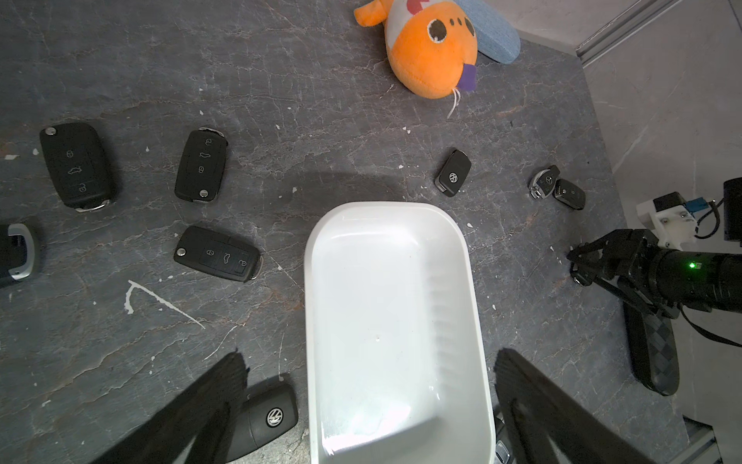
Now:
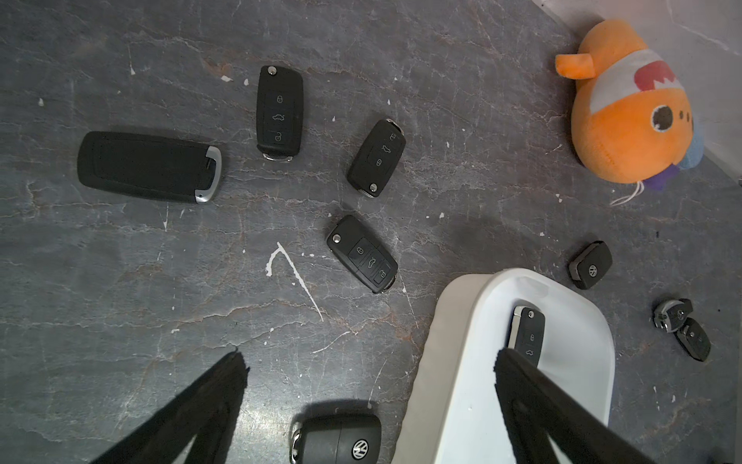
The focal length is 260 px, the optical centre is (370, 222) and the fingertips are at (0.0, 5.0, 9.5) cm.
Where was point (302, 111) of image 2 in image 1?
[105, 154]
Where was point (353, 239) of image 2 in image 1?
[200, 245]
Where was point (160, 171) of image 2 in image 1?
out of view
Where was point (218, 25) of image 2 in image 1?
out of view
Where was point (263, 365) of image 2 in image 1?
[155, 392]
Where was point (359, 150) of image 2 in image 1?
[179, 167]
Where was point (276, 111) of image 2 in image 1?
[70, 166]
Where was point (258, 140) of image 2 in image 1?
[62, 199]
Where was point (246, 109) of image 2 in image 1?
[45, 176]
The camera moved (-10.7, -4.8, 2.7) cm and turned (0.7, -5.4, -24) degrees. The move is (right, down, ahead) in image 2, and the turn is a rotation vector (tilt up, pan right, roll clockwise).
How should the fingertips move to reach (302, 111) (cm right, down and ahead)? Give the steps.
Same point in image 1: (105, 154)
Lens distortion: small
Corrected for the turn = (105, 154) rotated by (-0.7, 5.4, 24) degrees = (195, 74)
Disparity in x = 195 - 302 = -107 px
Pixels from centre = 195 - 370 = -175 px
Depth = (focal length · move right - pixels from centre · move ahead) / disparity = (260 · (-10.7) - (-175) · 2.7) / (-107) = (-2782 - (-472.5)) / (-107) = -2309.5 / (-107) = 21.6 cm
Right of the camera ≈ -5.6 cm
Down from the camera ≈ -8.6 cm
Offset = (right, down, depth) - fingertips = (-5.6, -8.6, 21.6) - (0.0, 5.0, 9.5) = (-5.6, -13.6, 12.1) cm
Between the fingers? no
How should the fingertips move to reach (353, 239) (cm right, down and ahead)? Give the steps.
Same point in image 1: (200, 245)
Lens distortion: small
Corrected for the turn = (200, 245) rotated by (-0.7, 5.4, 24) degrees = (237, 184)
Disparity in x = 237 - 353 = -116 px
Pixels from centre = 237 - 370 = -133 px
Depth = (focal length · move right - pixels from centre · move ahead) / disparity = (260 · (-10.7) - (-133) · 2.7) / (-116) = (-2782 - (-359.1)) / (-116) = -2422.9 / (-116) = 20.9 cm
Right of the camera = (x - centre x) · depth / focal length = (353 - 370) · 20.9 / 260 = -1.4 cm
Down from the camera = (y - centre y) · depth / focal length = (239 - 222) · 20.9 / 260 = 1.4 cm
Offset = (right, down, depth) - fingertips = (-1.4, 1.4, 20.9) - (0.0, 5.0, 9.5) = (-1.4, -3.6, 11.4) cm
Between the fingers? no
